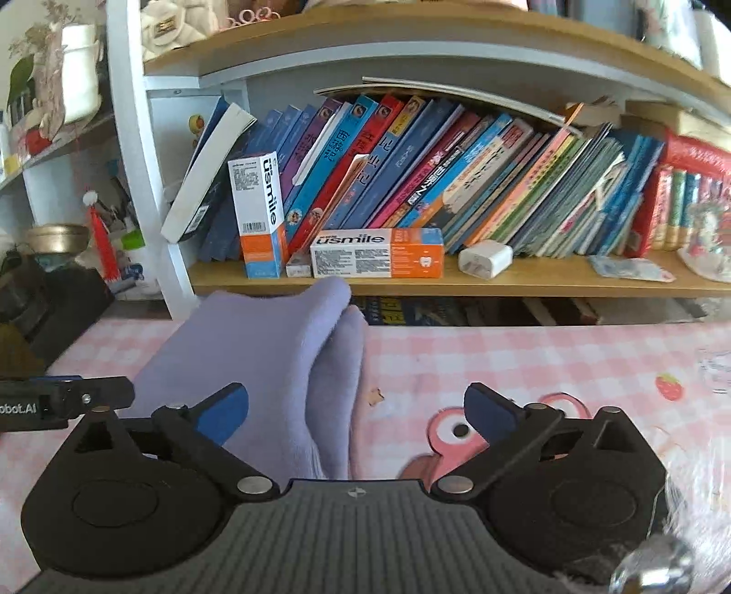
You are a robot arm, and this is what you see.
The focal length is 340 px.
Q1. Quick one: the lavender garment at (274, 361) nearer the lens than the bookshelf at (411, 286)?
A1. yes

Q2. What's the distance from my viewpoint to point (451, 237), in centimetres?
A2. around 39.3 centimetres

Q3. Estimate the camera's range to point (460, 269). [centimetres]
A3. around 37.0 centimetres

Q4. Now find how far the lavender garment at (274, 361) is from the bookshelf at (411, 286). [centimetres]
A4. around 18.0 centimetres

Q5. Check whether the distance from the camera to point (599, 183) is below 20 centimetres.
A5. no

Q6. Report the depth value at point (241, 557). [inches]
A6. around 1.5 inches

